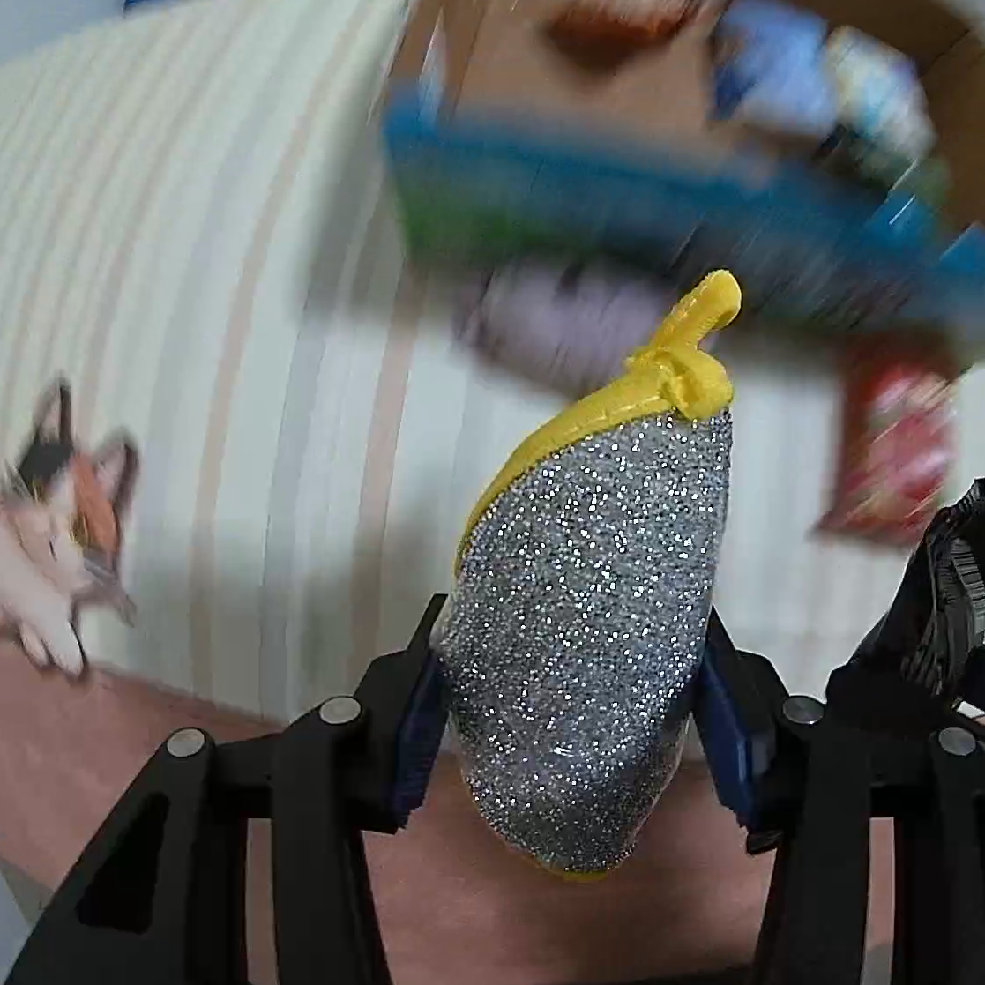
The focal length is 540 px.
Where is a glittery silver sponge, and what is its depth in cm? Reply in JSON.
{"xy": [589, 616], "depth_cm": 9.1}
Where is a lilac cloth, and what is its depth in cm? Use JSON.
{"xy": [554, 325], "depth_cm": 23.2}
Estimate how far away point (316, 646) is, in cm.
24.5
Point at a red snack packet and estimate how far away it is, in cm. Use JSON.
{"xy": [899, 440], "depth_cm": 25.9}
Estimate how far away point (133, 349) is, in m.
0.237
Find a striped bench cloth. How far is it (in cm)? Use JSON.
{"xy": [122, 325], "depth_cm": 23.6}
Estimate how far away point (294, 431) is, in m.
0.252
